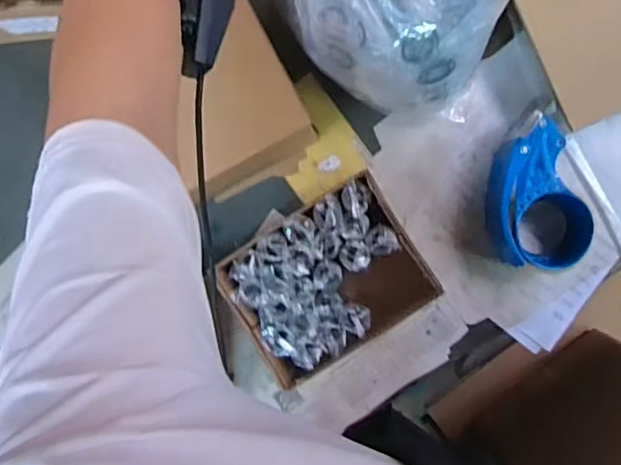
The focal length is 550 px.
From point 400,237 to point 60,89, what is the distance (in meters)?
0.314

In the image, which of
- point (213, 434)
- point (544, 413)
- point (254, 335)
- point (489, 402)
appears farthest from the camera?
point (489, 402)

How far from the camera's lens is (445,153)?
0.590m

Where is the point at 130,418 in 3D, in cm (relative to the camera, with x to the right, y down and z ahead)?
(-7.0, 7.2, 21.3)

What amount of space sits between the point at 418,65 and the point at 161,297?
1.073ft

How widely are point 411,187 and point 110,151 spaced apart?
0.377 m

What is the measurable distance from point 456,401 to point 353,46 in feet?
1.914

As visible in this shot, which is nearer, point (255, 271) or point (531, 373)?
point (255, 271)

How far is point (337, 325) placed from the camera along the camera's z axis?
1.724 feet

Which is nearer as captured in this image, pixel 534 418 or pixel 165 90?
pixel 165 90

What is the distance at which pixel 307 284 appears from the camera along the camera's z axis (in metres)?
0.529

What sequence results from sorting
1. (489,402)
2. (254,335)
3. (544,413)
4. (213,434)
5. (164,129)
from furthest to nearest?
(489,402) → (544,413) → (254,335) → (164,129) → (213,434)

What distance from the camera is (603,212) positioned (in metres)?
0.579

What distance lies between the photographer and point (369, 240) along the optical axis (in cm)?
52.2

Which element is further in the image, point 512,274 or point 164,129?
point 512,274

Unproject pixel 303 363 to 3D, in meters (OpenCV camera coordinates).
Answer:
(-0.007, 0.126, 0.524)

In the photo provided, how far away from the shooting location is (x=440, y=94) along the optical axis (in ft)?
1.811

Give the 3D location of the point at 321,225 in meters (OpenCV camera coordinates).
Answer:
(0.010, -0.006, 0.524)

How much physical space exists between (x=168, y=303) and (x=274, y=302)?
0.275 m

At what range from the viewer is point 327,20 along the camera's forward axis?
459 millimetres

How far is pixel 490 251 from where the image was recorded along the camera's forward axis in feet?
1.939

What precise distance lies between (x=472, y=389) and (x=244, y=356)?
39.6 centimetres

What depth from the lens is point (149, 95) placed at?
0.338 meters
